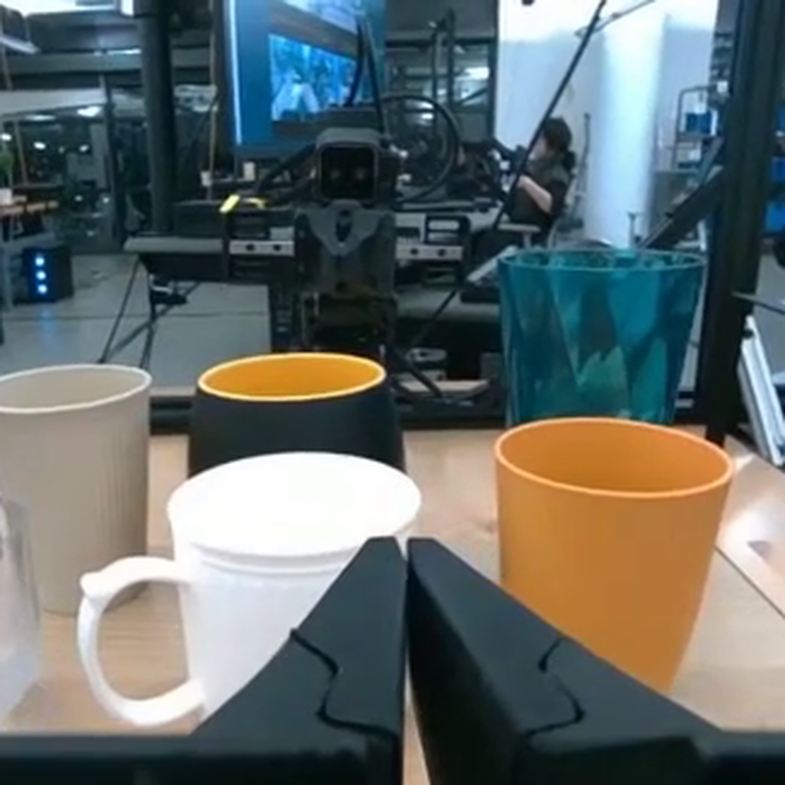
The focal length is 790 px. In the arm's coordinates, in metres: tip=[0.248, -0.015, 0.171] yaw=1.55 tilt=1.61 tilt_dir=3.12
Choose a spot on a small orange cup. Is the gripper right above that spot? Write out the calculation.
Small orange cup: at (612, 515)
Where the gripper would land: below the image
Gap right in the image ≈ 0.075 m
Gap up in the image ≈ 0.121 m
Image right, in the arm's axes = (cos(yaw), sin(yaw)) = (cos(1.55), sin(1.55)) = (0.021, 1.000)
Image up, in the arm's axes = (-sin(yaw), cos(yaw)) = (-1.000, 0.021)
Move = gap right × image right + gap up × image up = 0.075 × (0.021, 1.000) + 0.121 × (-1.000, 0.021) = (-0.119, 0.078) m
Goal = tip + move = (0.248, -0.015) + (-0.119, 0.078) = (0.129, 0.063) m
Length of the move = √((-0.119)² + 0.078²) = 0.142 m
Lined up (within 0.02 m)? 0.142 ≥ 0.02, so no
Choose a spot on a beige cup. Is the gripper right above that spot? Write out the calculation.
Beige cup: at (66, 411)
Where the gripper would land: below the image
Gap right in the image ≈ -0.124 m
Gap up in the image ≈ 0.221 m
Image right, in the arm's axes = (cos(yaw), sin(yaw)) = (cos(1.55), sin(1.55)) = (0.021, 1.000)
Image up, in the arm's axes = (-sin(yaw), cos(yaw)) = (-1.000, 0.021)
Move = gap right × image right + gap up × image up = -0.124 × (0.021, 1.000) + 0.221 × (-1.000, 0.021) = (-0.224, -0.119) m
Goal = tip + move = (0.248, -0.015) + (-0.224, -0.119) = (0.024, -0.134) m
Length of the move = √((-0.224)² + (-0.119)²) = 0.254 m
Lined up (within 0.02 m)? 0.254 ≥ 0.02, so no
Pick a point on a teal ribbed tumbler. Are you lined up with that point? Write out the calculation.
Teal ribbed tumbler: at (597, 300)
Where the gripper would land: below the image
Gap right in the image ≈ 0.097 m
Gap up in the image ≈ 0.220 m
Image right, in the arm's axes = (cos(yaw), sin(yaw)) = (cos(1.55), sin(1.55)) = (0.021, 1.000)
Image up, in the arm's axes = (-sin(yaw), cos(yaw)) = (-1.000, 0.021)
Move = gap right × image right + gap up × image up = 0.097 × (0.021, 1.000) + 0.220 × (-1.000, 0.021) = (-0.218, 0.102) m
Goal = tip + move = (0.248, -0.015) + (-0.218, 0.102) = (0.030, 0.087) m
Length of the move = √((-0.218)² + 0.102²) = 0.241 m
Lined up (within 0.02 m)? 0.241 ≥ 0.02, so no
